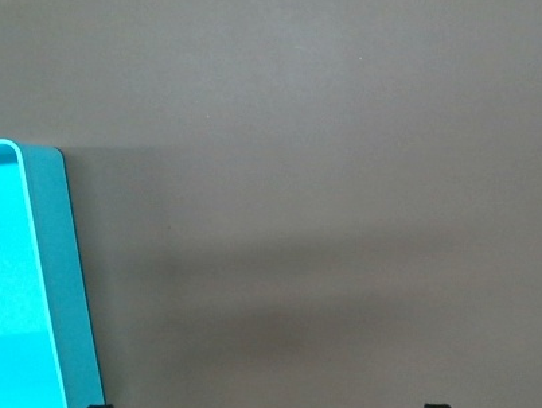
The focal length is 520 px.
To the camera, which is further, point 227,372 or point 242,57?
point 227,372

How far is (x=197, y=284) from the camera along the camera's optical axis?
1.806 feet

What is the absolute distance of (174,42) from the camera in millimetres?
514

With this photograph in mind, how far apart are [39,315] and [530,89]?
0.558m

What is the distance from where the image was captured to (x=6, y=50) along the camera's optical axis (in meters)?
0.521

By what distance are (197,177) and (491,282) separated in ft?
1.079

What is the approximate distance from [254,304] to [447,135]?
26.5 cm

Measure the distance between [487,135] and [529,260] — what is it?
5.60 inches

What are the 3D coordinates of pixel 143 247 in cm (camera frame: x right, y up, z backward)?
(-13.1, -4.5, -54.6)

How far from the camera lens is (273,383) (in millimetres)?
565

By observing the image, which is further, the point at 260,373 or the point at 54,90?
the point at 260,373

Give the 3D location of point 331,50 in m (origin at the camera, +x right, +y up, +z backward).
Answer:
(0.060, 0.150, -0.510)

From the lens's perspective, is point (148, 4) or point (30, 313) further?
point (30, 313)

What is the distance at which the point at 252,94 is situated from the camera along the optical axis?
519mm

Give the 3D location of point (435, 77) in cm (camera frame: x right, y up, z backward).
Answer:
(16.3, 12.6, -51.0)

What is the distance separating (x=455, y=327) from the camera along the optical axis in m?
0.550

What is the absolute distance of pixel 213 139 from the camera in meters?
0.527

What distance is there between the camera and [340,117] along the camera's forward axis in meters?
0.520

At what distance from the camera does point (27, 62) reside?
0.522 metres

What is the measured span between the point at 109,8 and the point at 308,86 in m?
0.204

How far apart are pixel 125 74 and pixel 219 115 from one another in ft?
0.324
